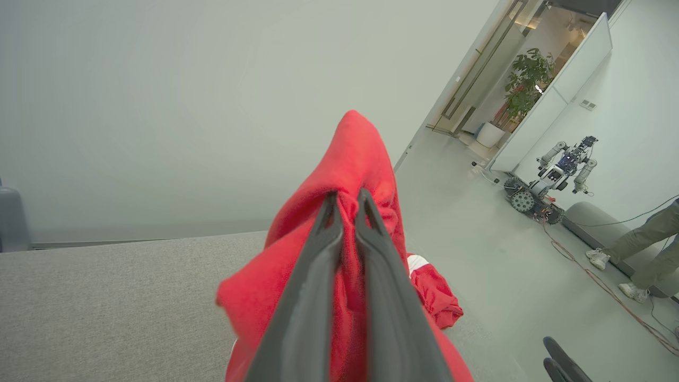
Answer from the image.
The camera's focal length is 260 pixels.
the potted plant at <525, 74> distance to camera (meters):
3.5
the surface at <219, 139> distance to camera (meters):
0.6
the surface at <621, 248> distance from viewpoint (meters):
2.3
